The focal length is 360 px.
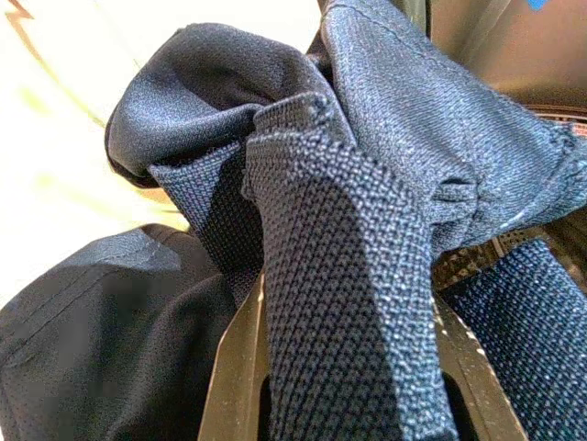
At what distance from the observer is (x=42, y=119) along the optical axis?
0.839 ft

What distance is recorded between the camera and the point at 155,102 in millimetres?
105

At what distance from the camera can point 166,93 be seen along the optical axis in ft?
0.34

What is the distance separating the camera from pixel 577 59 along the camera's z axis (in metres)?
0.21

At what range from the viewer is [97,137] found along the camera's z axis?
0.27 metres

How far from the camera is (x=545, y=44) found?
0.708 feet

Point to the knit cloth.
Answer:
[340, 277]
